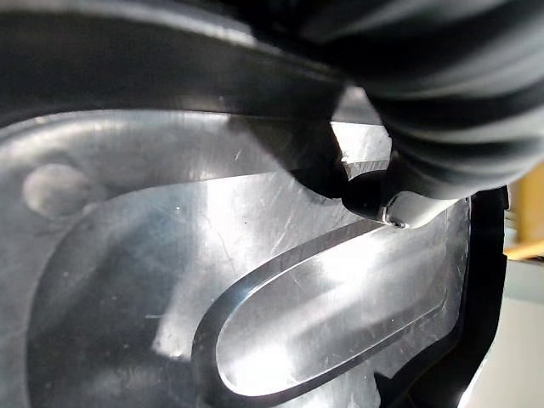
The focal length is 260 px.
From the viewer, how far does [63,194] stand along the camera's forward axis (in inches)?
2.53

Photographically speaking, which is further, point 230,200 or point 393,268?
point 393,268

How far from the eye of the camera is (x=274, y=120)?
0.090m

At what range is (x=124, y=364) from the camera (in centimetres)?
7.8

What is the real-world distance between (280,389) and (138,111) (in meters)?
0.124

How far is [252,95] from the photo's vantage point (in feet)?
0.243

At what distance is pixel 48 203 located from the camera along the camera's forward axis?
6.3 cm

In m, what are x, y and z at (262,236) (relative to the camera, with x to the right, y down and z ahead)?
(-0.007, 0.009, 0.098)

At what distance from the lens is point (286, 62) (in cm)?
6.3

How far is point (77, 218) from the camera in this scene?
0.068 m

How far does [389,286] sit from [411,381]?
0.320 ft

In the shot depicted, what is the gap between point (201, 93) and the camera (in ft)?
0.225

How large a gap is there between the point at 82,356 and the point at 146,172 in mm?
54

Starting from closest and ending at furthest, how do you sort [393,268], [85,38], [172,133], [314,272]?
[85,38]
[172,133]
[314,272]
[393,268]

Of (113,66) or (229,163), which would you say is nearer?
(113,66)

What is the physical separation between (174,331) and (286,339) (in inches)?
1.94

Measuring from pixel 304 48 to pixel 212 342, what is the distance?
0.322ft

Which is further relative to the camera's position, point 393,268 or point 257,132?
point 393,268

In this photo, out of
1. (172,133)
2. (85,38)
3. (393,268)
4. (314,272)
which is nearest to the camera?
(85,38)

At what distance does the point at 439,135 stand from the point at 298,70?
3.9 centimetres

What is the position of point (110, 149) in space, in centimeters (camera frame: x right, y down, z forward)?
(-4.4, -1.6, 6.7)

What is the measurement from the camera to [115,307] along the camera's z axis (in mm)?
76

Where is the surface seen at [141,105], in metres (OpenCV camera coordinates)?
(-0.036, -0.028, 0.068)
